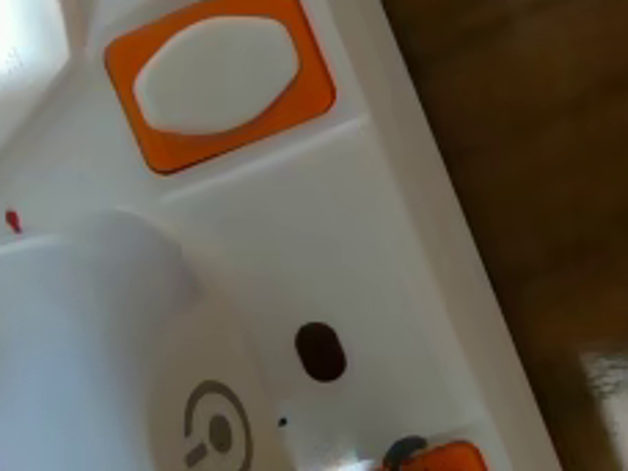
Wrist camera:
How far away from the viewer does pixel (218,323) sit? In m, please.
0.087 metres

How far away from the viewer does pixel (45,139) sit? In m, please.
0.098 metres

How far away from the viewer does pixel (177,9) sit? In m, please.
0.091 metres

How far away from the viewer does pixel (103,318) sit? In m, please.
0.076 metres

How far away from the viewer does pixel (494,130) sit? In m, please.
0.105 metres

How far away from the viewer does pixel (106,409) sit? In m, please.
0.073 metres

